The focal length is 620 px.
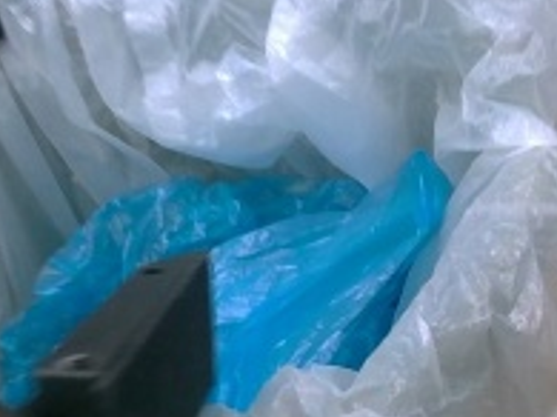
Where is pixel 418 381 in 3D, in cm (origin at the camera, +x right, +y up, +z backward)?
(2.5, -3.1, -10.8)

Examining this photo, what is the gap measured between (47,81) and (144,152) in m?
0.04

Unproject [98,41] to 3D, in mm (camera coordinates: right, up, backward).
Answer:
(-65, 61, -243)

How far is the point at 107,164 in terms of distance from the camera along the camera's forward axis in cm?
26.5

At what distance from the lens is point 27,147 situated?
0.26 metres

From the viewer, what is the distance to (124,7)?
24.2 cm

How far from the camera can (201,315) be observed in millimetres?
90

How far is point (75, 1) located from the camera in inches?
9.58

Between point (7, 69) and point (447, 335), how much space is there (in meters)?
0.21

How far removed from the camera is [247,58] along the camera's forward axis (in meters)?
0.24

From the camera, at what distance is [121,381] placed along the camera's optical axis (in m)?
0.07

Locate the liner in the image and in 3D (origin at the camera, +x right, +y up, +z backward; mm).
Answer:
(444, 372), at (30, -30, -109)

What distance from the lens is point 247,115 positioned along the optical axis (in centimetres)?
23.3

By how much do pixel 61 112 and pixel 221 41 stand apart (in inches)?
2.76
